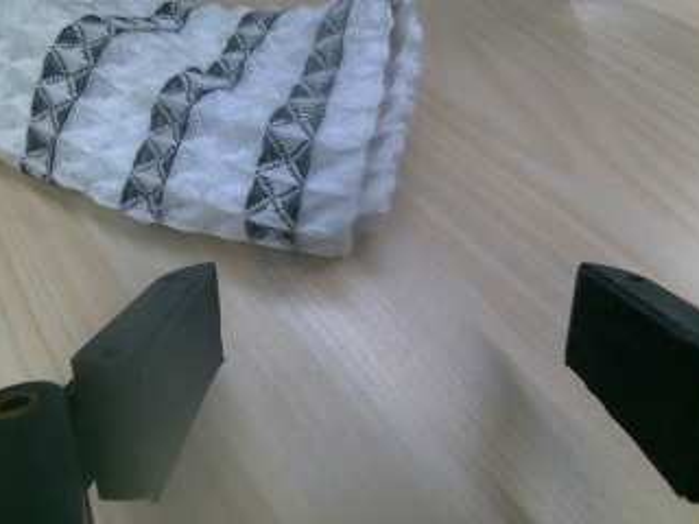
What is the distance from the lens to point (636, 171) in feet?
0.50

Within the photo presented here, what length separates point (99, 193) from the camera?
12.4cm

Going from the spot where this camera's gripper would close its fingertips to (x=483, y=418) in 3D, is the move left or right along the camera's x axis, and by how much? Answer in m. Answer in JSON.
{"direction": "right", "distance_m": 0.023}

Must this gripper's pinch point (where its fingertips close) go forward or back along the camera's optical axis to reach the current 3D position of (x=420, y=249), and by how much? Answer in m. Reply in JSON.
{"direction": "forward", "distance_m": 0.023}

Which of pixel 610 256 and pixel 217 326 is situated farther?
pixel 610 256

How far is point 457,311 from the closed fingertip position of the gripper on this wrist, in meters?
0.03

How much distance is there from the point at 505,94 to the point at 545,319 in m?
0.09

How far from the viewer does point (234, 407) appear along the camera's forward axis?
0.11 metres

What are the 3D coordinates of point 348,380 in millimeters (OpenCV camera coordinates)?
(0, 29, 116)

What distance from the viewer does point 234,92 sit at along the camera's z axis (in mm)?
126

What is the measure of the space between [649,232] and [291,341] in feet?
0.36

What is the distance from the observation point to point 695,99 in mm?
172

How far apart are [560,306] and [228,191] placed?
0.303 ft

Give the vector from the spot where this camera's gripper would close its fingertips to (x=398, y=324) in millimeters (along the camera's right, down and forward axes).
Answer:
(4, 10, 12)

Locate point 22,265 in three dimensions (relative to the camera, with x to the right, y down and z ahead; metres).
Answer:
(-0.088, 0.001, 0.127)

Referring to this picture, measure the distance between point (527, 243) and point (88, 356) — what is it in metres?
0.12

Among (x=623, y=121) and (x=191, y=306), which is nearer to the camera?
(x=191, y=306)

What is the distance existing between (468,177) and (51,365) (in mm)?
126

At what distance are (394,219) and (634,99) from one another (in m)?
0.11

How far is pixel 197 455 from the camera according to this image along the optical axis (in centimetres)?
10.7

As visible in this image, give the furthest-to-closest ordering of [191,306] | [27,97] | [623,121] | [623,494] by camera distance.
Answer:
[623,121] > [27,97] > [623,494] > [191,306]

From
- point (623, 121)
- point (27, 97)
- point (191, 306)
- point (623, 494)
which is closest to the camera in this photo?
point (191, 306)

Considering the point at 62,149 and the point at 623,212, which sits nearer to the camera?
the point at 62,149

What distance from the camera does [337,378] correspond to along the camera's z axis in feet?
0.38

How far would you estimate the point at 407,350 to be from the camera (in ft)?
0.40

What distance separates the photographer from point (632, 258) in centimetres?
13.7

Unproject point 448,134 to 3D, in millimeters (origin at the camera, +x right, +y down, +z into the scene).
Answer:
(33, -42, 157)
